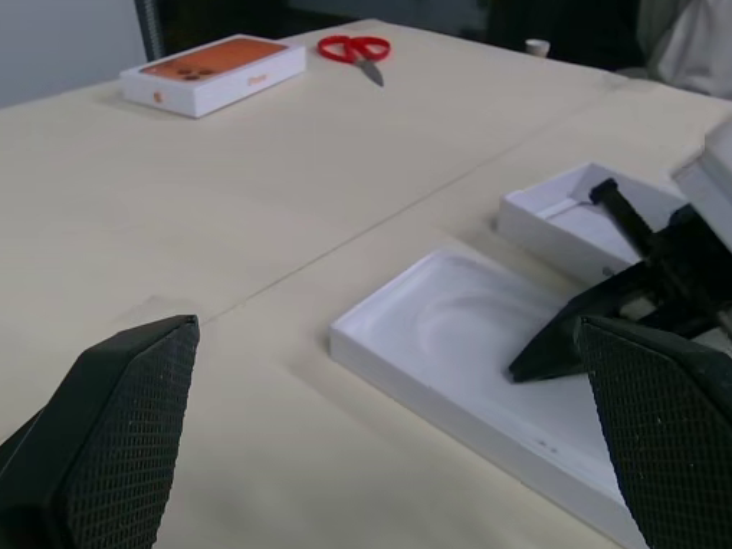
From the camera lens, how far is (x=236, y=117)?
53.0cm

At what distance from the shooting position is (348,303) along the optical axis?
306 mm

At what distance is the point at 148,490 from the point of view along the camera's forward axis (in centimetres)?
7.3

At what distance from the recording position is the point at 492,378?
258 mm

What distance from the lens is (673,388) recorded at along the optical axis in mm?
76

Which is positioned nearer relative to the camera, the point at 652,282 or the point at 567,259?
the point at 652,282

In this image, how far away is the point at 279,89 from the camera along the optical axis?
595 millimetres

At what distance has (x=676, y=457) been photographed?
74 mm

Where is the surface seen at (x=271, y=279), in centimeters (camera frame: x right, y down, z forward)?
(-5.4, 0.3, 32.3)

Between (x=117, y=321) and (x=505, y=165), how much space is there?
0.317 meters

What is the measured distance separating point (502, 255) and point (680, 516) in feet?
0.942

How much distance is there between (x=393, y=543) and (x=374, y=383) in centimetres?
7.6

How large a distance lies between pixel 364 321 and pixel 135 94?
1.314 ft

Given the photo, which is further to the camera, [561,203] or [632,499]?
[561,203]

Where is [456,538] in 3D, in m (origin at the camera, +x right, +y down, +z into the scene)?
(0.032, 0.094, 0.198)

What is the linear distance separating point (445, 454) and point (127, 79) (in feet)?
1.627

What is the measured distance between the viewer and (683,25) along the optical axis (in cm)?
95.2

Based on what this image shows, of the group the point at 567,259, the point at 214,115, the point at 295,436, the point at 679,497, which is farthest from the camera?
the point at 214,115

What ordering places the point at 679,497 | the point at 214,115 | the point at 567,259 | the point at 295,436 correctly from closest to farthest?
the point at 679,497 → the point at 295,436 → the point at 567,259 → the point at 214,115

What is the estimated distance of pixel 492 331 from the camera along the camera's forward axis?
285mm

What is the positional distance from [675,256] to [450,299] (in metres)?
0.114

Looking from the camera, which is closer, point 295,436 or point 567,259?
point 295,436

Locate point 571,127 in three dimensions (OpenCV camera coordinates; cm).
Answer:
(19.2, -13.8, 53.8)
